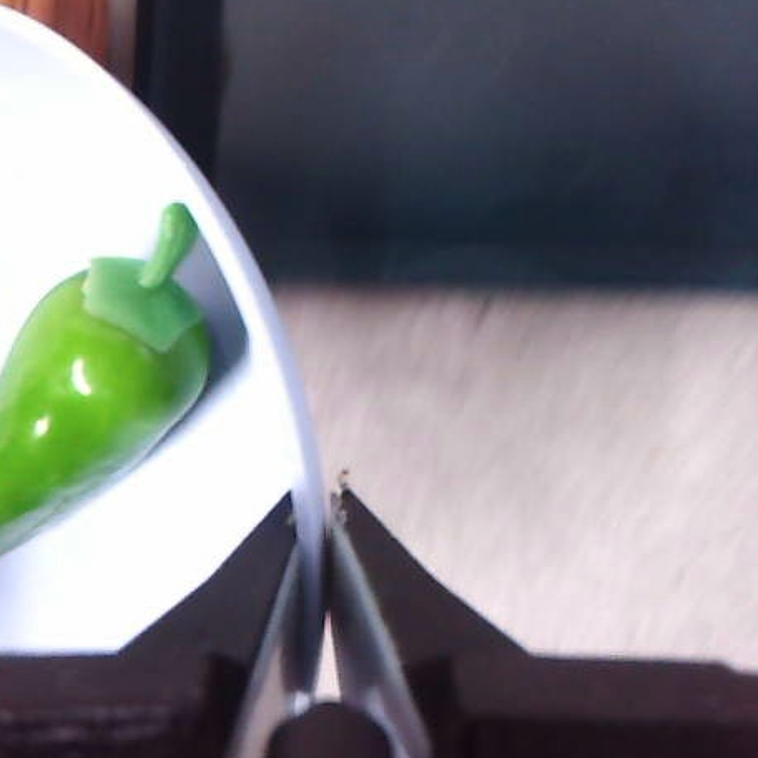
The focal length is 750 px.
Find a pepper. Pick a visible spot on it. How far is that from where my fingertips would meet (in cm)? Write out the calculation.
Where the fingertips would meet: pixel (323, 544), depth ~ 12.3 cm
Pepper: pixel (107, 366), depth ~ 12.6 cm
Ahead = object depth - fingertip depth = 12.6 - 12.3 = 0.3 cm
Right of the fingertips ~ -3.6 cm
Down from the fingertips ~ -2.9 cm
Distance = sqrt(ahead**2 + right**2 + down**2) = sqrt(0.3**2 + (-3.6)**2 + (-2.9)**2) = 4.6 cm
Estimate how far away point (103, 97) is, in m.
0.115
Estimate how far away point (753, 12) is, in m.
0.209
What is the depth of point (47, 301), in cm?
13.7
